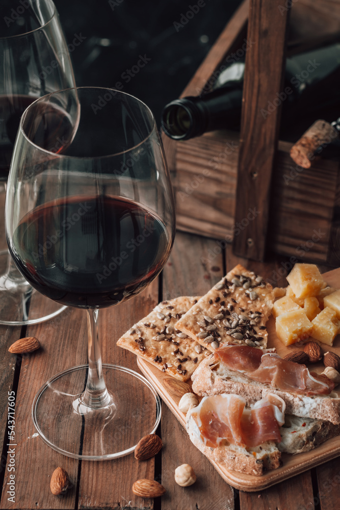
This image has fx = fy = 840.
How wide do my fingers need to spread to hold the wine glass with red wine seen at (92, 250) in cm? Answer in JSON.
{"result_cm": 9.7}
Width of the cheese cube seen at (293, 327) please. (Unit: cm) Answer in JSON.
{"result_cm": 2.3}
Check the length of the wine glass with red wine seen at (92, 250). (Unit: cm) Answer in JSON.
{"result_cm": 22.3}
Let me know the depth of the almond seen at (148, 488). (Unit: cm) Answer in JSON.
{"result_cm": 54.7}
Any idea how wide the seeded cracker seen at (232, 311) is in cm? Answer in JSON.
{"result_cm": 5.5}
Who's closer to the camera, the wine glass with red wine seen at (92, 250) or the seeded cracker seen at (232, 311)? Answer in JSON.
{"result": "wine glass with red wine"}
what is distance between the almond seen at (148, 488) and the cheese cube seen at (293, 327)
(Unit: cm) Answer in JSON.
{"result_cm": 16.4}
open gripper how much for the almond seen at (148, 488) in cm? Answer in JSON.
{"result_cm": 1.2}
